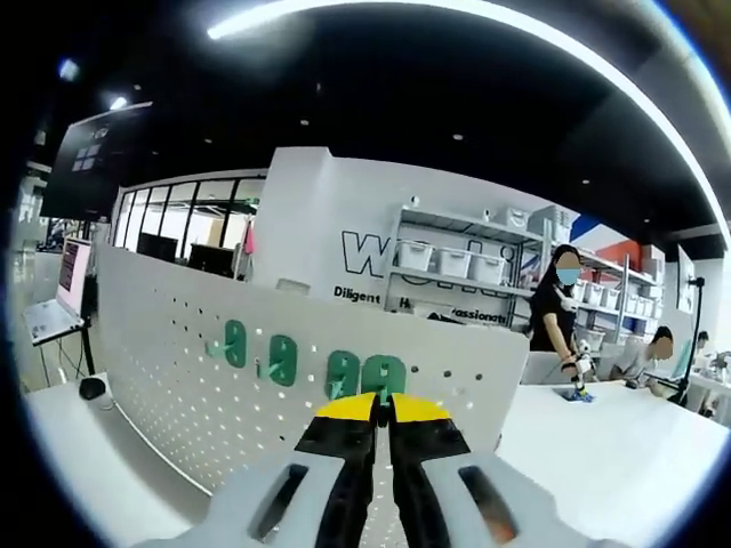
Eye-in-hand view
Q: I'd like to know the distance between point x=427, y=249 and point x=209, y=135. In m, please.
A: Around 3.25 m, point to point.
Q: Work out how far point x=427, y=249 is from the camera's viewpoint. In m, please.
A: Looks like 2.02 m.
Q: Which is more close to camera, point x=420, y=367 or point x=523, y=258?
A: Point x=420, y=367, by the look of it.
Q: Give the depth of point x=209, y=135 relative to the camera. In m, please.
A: 2.26 m, roughly.
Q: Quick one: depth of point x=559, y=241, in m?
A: 2.05 m or so.
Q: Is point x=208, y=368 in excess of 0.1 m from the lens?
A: Yes
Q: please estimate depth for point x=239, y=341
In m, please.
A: 0.18 m, roughly.
